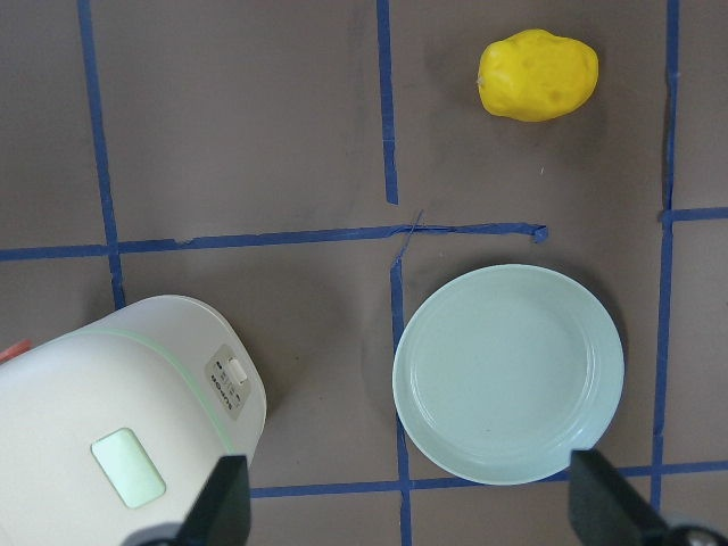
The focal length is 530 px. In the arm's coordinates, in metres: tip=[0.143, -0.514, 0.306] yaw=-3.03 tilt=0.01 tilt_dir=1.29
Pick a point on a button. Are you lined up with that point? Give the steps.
Button: at (236, 370)
Spot straight below the gripper: (382, 302)
Error right in the picture ≈ -0.113 m
Error up in the picture ≈ -0.038 m
Picture right, in the arm's axes = (cos(yaw), sin(yaw)) = (cos(-3.03), sin(-3.03)) = (-0.994, -0.111)
Picture up, in the arm's axes = (-sin(yaw), cos(yaw)) = (0.111, -0.994)
Move = error right × picture right + error up × picture up = -0.113 × (-0.994, -0.111) + (-0.038) × (0.111, -0.994) = (0.108, 0.050) m
Goal = tip + move = (0.143, -0.514) + (0.108, 0.050) = (0.251, -0.464) m
Distance to move = √(0.108² + 0.050²) = 0.119 m
Lined up (within 0.02 m)? 0.119 ≥ 0.02, so no
